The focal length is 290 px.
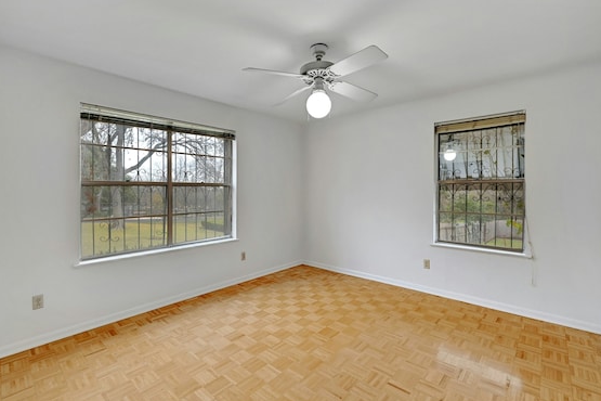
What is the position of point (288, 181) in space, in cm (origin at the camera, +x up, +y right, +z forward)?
(32, -20, 485)

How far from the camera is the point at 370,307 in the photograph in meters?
3.35

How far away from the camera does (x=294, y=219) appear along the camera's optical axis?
4979 millimetres

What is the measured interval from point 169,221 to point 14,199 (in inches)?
54.4

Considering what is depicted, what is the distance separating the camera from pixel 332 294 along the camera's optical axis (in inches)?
147

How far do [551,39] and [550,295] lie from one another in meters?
2.35

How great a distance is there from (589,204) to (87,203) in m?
4.73

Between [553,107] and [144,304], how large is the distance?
4634mm

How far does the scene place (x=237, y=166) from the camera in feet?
13.4

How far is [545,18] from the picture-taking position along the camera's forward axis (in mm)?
2029

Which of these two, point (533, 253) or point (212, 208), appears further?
point (212, 208)

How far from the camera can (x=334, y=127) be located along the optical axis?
4.70 meters

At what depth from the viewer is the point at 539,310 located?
3.07 metres

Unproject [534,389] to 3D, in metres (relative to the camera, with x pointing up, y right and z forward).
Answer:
(-1.24, 1.54, 2.02)

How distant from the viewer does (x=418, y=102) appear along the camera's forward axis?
3813 mm

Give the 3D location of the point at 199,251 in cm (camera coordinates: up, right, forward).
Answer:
(-64, -127, 366)

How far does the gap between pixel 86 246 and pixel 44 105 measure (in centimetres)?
131

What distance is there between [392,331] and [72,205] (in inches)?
125

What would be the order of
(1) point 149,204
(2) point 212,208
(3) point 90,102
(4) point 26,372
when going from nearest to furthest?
(4) point 26,372 < (3) point 90,102 < (1) point 149,204 < (2) point 212,208

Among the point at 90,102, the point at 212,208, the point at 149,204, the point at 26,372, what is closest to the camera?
the point at 26,372

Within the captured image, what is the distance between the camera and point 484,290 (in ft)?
11.2

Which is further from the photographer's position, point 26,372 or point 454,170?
point 454,170

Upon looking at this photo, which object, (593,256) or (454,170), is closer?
(593,256)
